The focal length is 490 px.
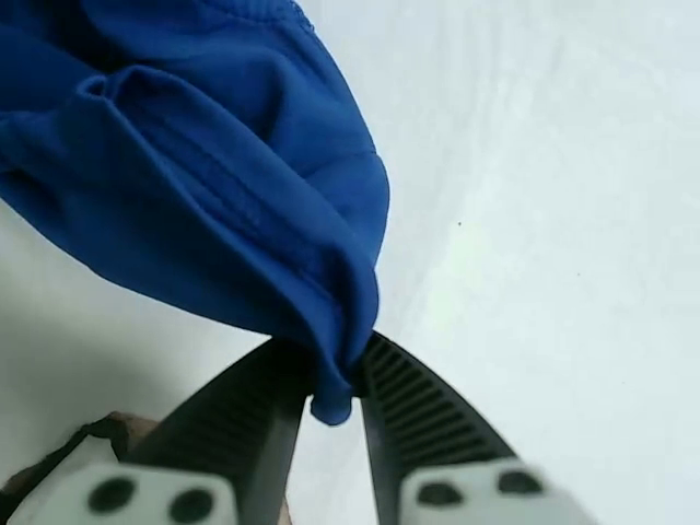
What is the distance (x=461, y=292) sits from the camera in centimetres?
20.1

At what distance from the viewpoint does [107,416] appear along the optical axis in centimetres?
20.7

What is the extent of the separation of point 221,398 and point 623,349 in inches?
7.10

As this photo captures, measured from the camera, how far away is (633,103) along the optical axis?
0.605 feet

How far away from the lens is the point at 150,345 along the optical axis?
200 millimetres

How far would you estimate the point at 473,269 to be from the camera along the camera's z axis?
0.653 feet

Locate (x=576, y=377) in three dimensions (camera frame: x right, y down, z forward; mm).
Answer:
(94, 50, 216)

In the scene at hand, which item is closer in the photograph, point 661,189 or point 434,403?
point 434,403

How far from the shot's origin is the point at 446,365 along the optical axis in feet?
0.69

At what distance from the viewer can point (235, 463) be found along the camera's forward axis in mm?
85

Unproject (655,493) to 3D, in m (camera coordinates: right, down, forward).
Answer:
(0.141, 0.111, 0.236)

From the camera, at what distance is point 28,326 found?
0.19m

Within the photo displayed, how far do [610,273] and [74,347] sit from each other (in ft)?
0.72

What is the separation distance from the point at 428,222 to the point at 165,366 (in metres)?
0.12

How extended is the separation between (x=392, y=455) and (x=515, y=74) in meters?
0.15

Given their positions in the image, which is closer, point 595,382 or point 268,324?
point 268,324

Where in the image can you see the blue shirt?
(198, 197)

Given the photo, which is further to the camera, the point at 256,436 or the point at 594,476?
the point at 594,476
